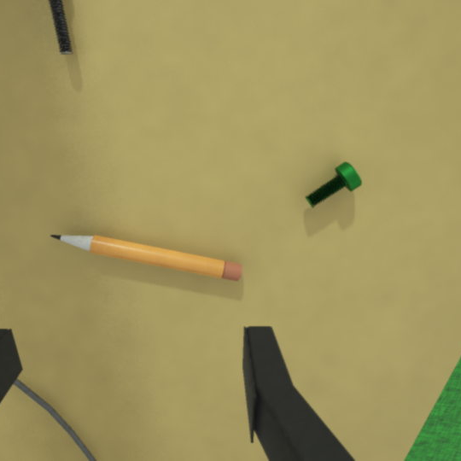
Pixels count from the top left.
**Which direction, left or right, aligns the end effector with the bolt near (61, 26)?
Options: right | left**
left

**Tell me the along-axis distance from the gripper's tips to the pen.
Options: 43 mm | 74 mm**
74 mm

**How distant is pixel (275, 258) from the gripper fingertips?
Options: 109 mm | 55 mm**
109 mm

